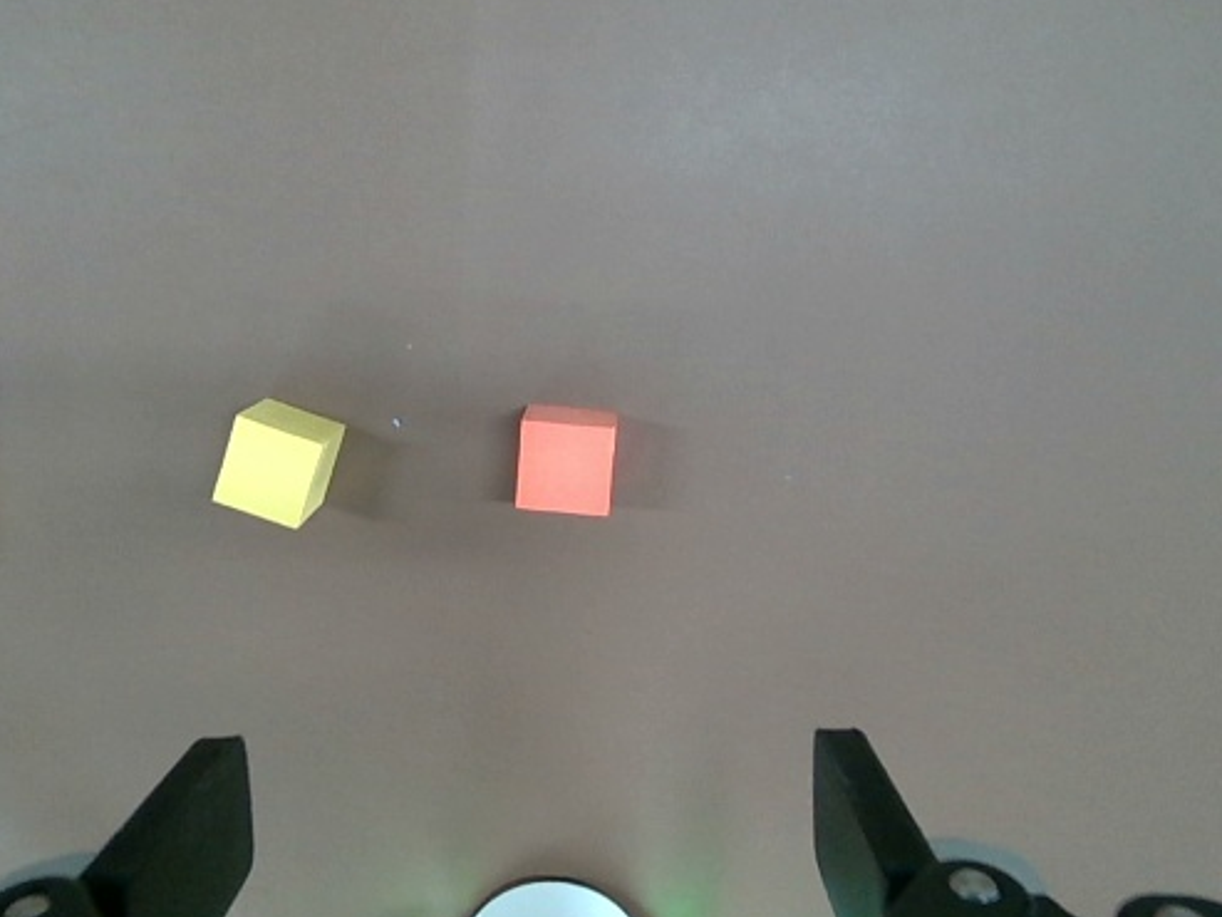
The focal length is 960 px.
<question>Turn the photo upside down with a half-turn. Is the yellow cube @ (283, 447) then to the left or right of the orange cube @ (566, 444)?</question>
<answer>right</answer>
<question>Which direction should the orange cube @ (566, 444) be nudged, left or right, to bring it sideways toward the yellow cube @ (283, 447) in the picture?</question>
<answer>left</answer>
